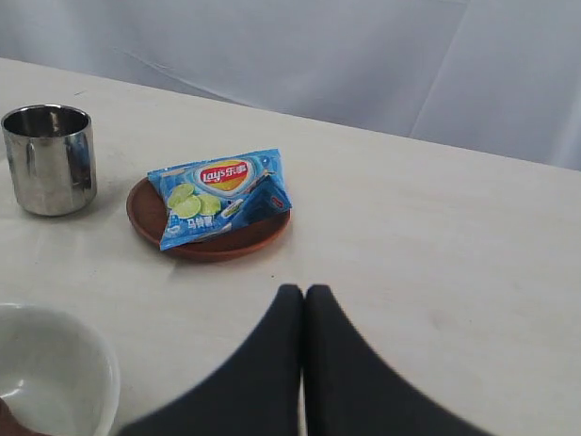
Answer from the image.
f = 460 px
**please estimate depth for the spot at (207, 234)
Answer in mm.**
Looks like 383mm.

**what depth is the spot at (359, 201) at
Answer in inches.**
About 20.2in from the camera.

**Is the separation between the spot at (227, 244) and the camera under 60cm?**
Yes.

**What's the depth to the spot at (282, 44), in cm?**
89.7cm from the camera.

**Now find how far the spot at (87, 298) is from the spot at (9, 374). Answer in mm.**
Approximately 76mm.

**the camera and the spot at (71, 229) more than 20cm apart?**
Yes.

